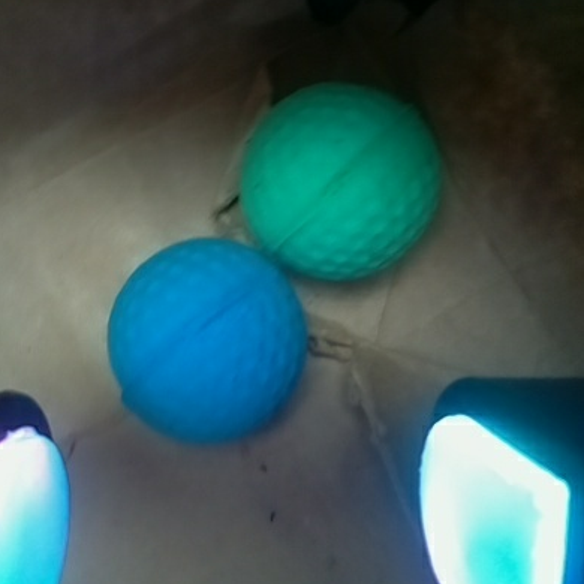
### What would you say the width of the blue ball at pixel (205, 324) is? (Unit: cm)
3.8

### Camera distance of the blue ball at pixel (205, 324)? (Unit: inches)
3.4

